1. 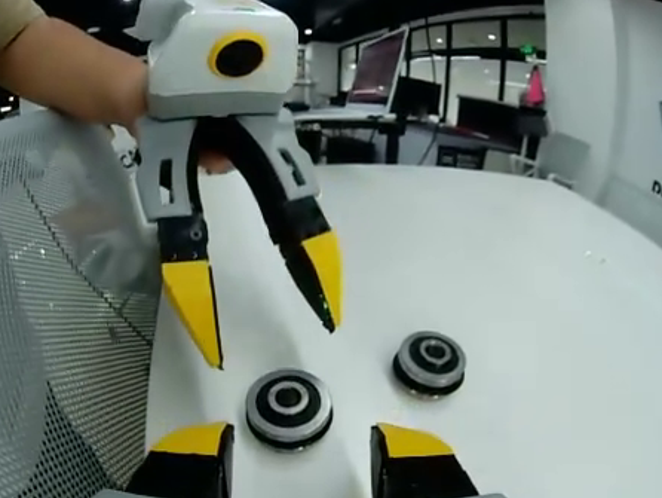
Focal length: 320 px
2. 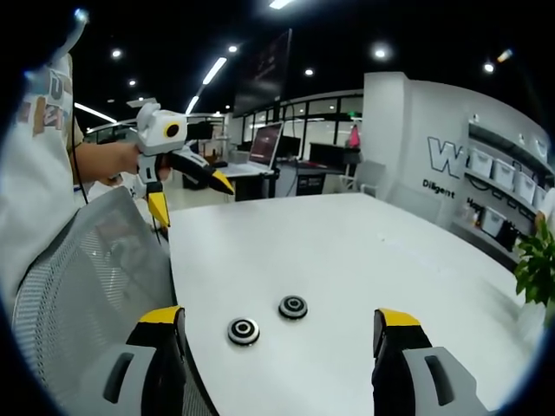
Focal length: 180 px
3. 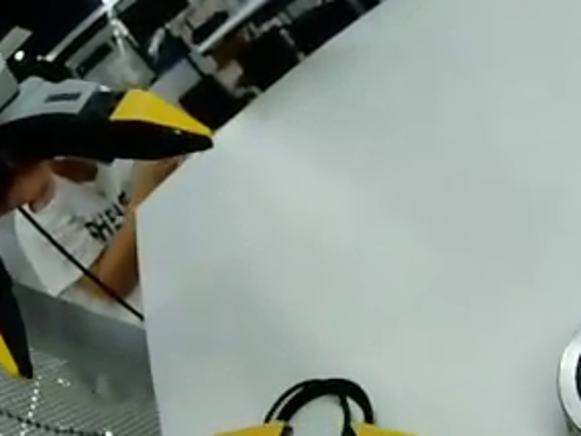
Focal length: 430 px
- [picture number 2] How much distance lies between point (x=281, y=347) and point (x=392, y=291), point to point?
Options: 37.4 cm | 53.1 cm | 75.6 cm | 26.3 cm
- 26.3 cm
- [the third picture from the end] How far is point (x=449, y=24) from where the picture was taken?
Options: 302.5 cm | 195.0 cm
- 302.5 cm
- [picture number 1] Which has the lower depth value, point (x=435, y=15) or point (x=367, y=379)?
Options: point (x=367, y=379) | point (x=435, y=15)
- point (x=367, y=379)
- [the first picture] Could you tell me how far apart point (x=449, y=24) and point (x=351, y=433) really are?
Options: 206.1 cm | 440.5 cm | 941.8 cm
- 440.5 cm
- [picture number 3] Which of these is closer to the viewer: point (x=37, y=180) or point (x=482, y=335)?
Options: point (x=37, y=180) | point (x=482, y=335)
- point (x=482, y=335)
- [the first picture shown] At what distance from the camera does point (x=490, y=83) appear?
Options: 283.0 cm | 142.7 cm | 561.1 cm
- 283.0 cm
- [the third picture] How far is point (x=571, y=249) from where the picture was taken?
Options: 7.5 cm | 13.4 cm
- 13.4 cm
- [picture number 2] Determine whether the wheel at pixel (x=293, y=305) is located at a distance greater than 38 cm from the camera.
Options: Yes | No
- No
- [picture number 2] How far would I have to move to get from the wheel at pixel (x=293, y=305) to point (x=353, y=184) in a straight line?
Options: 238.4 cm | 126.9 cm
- 238.4 cm
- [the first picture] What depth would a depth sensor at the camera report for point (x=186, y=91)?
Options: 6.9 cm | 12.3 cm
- 12.3 cm
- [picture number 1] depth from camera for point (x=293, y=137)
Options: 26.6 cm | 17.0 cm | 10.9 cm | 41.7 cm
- 17.0 cm
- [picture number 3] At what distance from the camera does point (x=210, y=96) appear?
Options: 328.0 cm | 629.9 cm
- 328.0 cm
